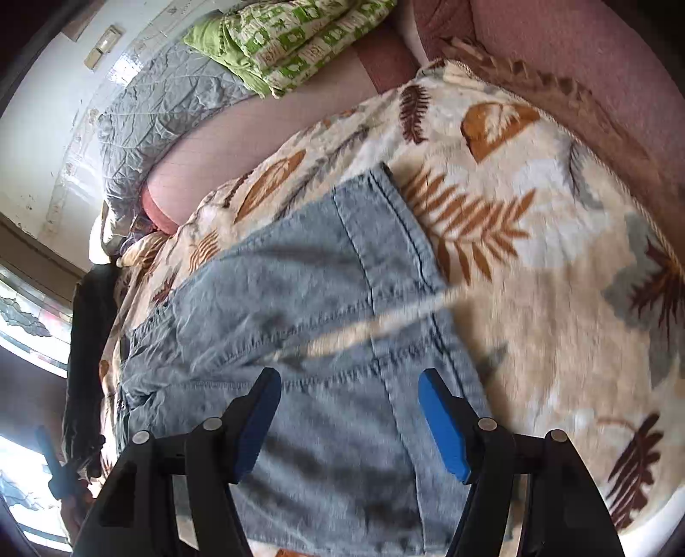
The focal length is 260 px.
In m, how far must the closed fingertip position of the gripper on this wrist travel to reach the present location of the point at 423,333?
0.08

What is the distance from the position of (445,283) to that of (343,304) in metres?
0.09

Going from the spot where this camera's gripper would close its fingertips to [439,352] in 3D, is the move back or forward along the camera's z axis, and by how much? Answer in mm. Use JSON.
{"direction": "forward", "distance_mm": 44}

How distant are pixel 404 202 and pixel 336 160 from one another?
0.15m

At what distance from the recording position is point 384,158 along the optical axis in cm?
29.3

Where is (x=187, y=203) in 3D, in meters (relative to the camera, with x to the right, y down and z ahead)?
(-0.420, -0.260, 0.567)

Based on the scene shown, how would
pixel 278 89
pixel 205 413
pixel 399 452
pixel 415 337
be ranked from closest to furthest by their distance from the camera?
1. pixel 399 452
2. pixel 415 337
3. pixel 205 413
4. pixel 278 89

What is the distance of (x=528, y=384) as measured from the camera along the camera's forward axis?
0.14 meters

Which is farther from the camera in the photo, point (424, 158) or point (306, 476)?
point (424, 158)

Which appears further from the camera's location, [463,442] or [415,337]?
[415,337]

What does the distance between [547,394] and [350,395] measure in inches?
5.68

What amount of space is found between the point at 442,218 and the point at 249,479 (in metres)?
0.31

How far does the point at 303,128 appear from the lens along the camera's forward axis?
1.530ft

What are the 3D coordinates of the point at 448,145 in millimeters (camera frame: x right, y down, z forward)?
(121, -185, 254)

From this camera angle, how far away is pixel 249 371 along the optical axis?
249mm

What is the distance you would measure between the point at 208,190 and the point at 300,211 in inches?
16.09

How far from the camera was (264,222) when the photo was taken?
1.181 ft

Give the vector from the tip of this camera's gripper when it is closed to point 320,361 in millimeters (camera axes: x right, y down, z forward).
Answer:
(-23, 14, 89)

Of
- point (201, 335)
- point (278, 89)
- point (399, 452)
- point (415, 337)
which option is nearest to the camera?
point (399, 452)

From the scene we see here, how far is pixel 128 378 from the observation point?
1.056ft

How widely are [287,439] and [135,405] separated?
358mm

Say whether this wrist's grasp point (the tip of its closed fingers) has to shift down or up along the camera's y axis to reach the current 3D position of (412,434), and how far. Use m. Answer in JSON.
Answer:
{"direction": "down", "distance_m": 0.053}

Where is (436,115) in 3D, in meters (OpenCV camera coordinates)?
(0.128, -0.268, 0.291)

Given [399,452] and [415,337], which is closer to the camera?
[399,452]

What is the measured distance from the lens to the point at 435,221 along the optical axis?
229 millimetres

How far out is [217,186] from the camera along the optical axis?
0.54m

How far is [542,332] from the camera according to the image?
146mm
